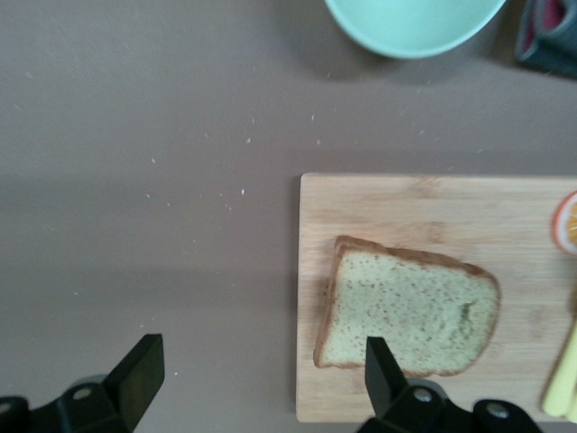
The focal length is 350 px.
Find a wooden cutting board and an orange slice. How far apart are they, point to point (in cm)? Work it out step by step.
Wooden cutting board: at (489, 223), depth ≈ 27.9 cm
Orange slice: at (562, 216), depth ≈ 27.5 cm
Gap in the image plane ≈ 5.5 cm
Depth gap = 27.9 − 27.5 = 0.4 cm
Straight-line distance = √(gap in the image plane² + depth gap²) = √(5.5² + 0.4²) = 5.5 cm
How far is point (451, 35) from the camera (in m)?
0.211
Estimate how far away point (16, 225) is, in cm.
29.0
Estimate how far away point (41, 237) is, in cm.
29.4
